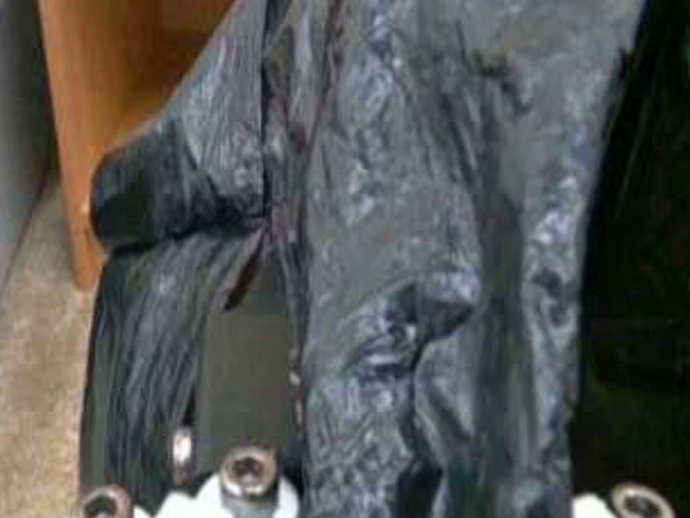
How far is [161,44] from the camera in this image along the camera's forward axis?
847 millimetres

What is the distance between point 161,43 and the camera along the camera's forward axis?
0.847m

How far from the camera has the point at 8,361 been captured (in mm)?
609

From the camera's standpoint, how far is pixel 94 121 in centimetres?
66.5

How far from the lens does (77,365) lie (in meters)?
0.618

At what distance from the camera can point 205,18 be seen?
2.859ft

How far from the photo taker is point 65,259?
697mm
